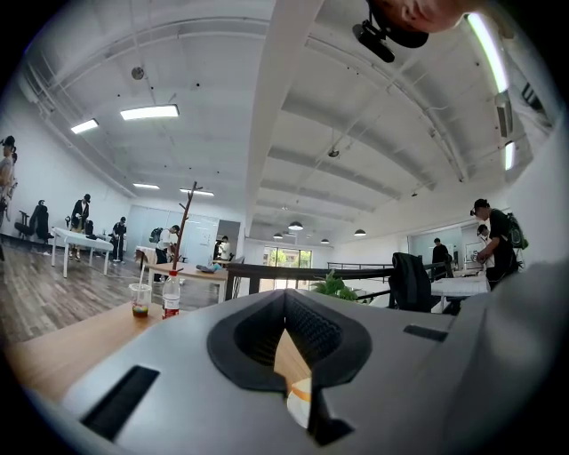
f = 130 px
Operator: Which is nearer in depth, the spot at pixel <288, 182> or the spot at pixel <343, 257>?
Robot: the spot at pixel <288, 182>
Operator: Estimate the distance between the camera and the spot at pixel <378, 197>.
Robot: roughly 5.13 m
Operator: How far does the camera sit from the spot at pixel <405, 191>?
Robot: roughly 4.30 m
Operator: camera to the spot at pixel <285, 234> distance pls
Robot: roughly 6.88 m
